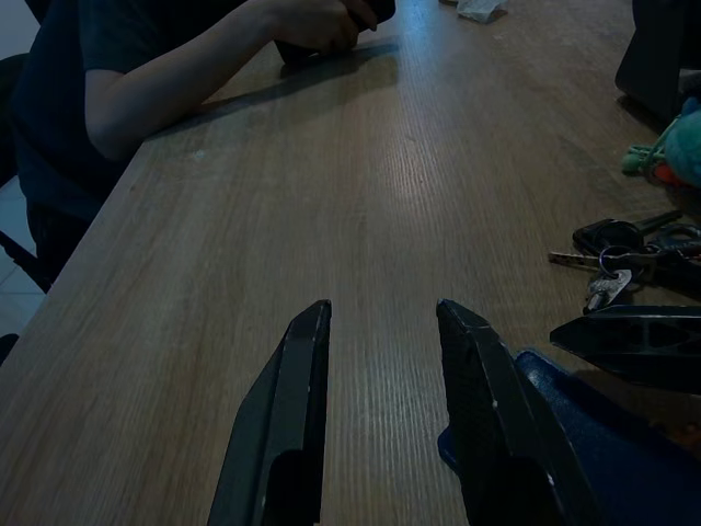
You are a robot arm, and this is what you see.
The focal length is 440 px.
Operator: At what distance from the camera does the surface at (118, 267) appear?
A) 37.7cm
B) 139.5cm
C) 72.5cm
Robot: A
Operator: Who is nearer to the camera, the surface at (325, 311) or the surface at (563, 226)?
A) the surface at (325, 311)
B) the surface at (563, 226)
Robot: A
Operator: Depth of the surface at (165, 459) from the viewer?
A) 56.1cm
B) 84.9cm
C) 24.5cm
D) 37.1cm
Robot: C
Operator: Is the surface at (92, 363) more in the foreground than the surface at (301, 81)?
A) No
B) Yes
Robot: B
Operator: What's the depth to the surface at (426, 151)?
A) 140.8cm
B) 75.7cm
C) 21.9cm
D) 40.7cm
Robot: D
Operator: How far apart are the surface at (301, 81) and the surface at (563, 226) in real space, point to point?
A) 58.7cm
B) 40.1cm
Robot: B
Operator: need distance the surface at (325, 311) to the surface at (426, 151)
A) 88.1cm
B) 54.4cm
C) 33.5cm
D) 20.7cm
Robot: C
